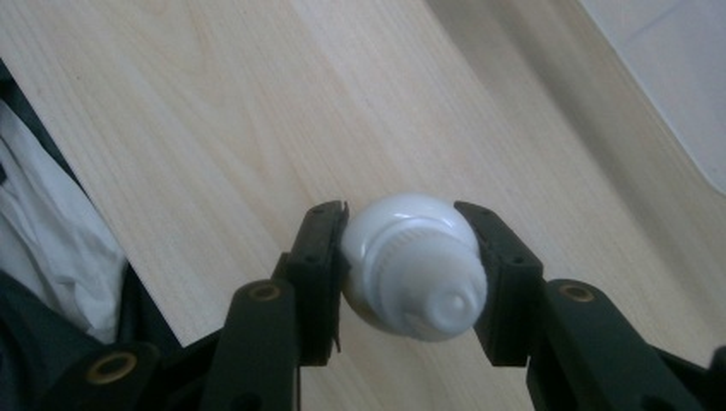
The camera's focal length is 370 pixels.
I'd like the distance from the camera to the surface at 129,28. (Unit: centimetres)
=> 14.8 centimetres
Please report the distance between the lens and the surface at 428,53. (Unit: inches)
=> 6.1 inches
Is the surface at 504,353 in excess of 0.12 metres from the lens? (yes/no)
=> no
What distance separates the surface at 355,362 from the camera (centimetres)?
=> 14.8 centimetres
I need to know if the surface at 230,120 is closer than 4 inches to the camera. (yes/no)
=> no
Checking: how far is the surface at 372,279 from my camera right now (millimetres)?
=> 74 millimetres
